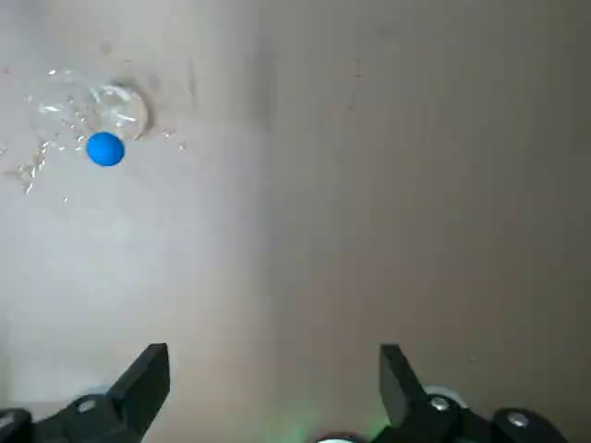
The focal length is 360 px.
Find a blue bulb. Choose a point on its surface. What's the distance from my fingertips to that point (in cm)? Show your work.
Where the fingertips would meet: at (277, 348), depth ≈ 15.6 cm
Blue bulb: at (105, 148), depth ≈ 34.5 cm
Forward = object depth - fingertip depth = 34.5 - 15.6 = 18.9 cm
Right of the fingertips ≈ -17.7 cm
Down from the fingertips ≈ -12.7 cm
Total distance = √(forward² + right² + down²) = √(18.9² + (-17.7)² + (-12.7)²) = 28.8 cm
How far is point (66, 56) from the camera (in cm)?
51.9
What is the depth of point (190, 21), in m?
0.498
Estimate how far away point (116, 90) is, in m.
0.522
